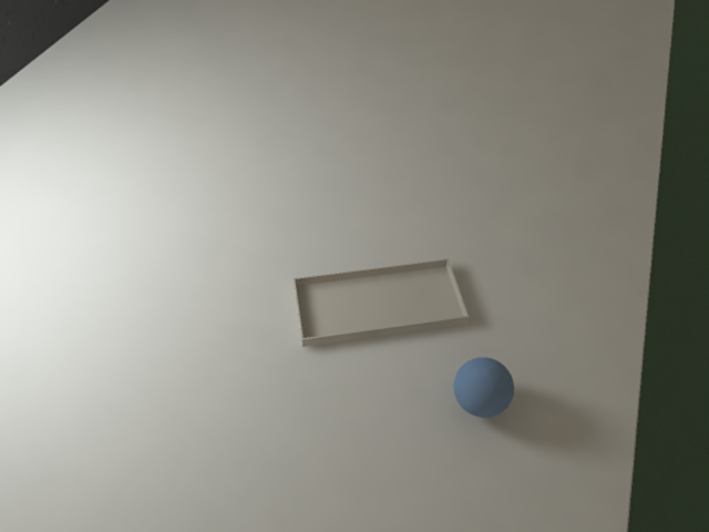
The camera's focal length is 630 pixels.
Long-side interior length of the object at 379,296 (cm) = 20.0
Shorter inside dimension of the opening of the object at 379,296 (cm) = 9.1
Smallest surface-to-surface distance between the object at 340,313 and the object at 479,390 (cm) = 7.3
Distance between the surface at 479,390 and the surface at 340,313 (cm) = 20.8
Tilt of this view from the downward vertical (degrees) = 40
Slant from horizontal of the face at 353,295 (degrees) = 0
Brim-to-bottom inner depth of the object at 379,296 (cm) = 1.4
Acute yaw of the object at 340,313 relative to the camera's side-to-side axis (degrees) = 10
